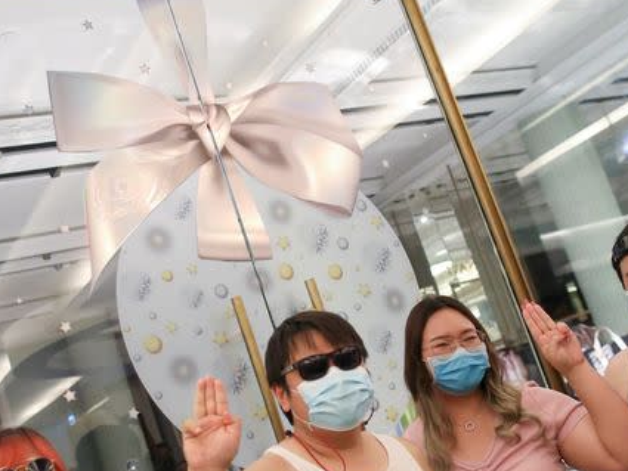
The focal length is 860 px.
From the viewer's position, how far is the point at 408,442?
1976 mm

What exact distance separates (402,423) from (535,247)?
1066mm

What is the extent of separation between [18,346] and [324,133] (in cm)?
132

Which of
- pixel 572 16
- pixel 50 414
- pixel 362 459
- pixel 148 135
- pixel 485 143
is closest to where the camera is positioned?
pixel 362 459

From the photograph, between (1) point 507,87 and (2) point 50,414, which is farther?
(1) point 507,87

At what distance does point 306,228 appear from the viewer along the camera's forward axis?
298 cm

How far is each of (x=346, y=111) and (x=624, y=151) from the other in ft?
6.22

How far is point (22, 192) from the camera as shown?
2629 mm

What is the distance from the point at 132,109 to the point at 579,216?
83.7 inches

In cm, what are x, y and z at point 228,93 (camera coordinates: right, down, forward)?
(-30, -49, 304)

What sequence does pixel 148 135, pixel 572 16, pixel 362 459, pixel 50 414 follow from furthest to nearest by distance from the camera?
1. pixel 572 16
2. pixel 148 135
3. pixel 50 414
4. pixel 362 459

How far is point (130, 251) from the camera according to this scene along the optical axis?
269 cm

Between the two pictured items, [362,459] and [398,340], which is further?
[398,340]

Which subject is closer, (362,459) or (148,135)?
(362,459)

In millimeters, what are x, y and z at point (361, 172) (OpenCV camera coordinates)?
(174, -231, 3149)

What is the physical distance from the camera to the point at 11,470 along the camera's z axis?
1849 mm

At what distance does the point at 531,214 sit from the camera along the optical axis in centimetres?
355

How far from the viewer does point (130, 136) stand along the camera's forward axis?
2815 mm

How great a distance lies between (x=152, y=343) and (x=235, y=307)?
0.97 feet

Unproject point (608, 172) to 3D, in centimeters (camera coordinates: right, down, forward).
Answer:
(147, -32, 427)

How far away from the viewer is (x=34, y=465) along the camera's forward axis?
1.86 metres

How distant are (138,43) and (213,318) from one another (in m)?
0.98

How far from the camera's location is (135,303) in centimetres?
263
